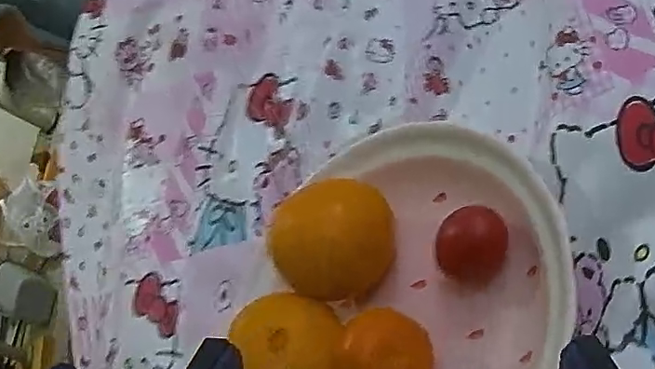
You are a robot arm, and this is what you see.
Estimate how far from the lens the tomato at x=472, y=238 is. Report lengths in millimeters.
239

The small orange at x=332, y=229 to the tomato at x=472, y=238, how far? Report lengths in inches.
2.6

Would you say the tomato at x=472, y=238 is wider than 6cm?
no

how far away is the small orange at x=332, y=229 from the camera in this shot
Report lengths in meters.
0.266

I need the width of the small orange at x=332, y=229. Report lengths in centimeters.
6.4

